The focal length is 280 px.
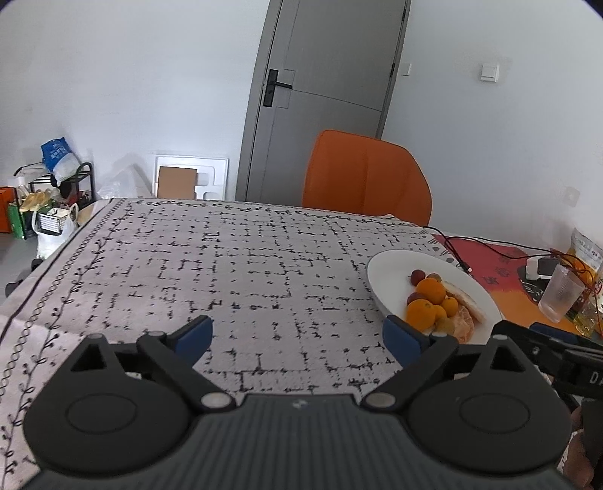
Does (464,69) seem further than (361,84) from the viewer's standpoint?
No

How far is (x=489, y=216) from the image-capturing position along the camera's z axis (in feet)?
2.995

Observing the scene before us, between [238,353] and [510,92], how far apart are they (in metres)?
1.228

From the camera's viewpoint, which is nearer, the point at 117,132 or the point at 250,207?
the point at 250,207

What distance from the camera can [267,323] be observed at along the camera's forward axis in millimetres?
284

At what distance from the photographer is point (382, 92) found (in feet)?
5.127

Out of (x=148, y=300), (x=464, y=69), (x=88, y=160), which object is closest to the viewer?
(x=148, y=300)

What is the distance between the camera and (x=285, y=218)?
51.9 cm

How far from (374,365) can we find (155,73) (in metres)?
1.774

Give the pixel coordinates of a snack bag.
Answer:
(586, 249)

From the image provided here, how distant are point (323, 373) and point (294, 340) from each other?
4.6 centimetres

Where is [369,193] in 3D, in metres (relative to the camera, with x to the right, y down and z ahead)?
(0.229, -0.192, 0.881)

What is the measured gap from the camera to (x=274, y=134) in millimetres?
1594

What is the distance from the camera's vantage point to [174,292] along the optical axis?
0.285m

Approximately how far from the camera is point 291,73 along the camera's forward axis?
4.623 feet

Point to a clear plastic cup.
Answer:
(560, 298)

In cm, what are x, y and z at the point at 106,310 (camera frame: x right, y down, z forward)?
(-20.1, 6.0, 23.7)

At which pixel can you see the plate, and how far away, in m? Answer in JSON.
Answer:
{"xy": [392, 268], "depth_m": 0.386}

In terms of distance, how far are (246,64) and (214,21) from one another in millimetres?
358

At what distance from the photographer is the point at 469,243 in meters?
0.641
